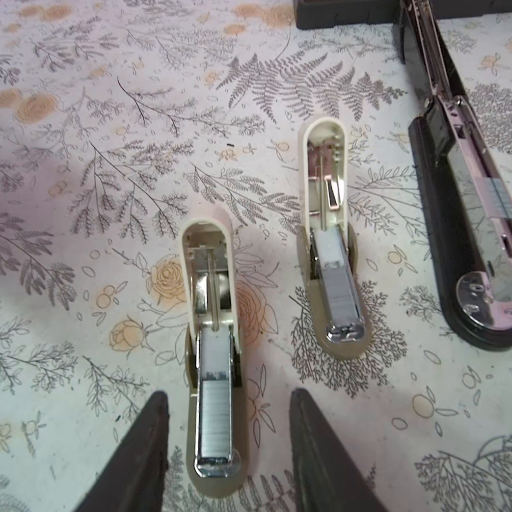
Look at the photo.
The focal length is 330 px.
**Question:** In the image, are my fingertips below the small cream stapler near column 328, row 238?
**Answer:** Yes.

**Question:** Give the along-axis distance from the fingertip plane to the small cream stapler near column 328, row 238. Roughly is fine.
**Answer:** 0.09 meters in the pointing direction.

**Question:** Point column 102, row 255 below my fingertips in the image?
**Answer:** No.

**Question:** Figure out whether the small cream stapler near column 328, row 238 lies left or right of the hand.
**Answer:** Right!

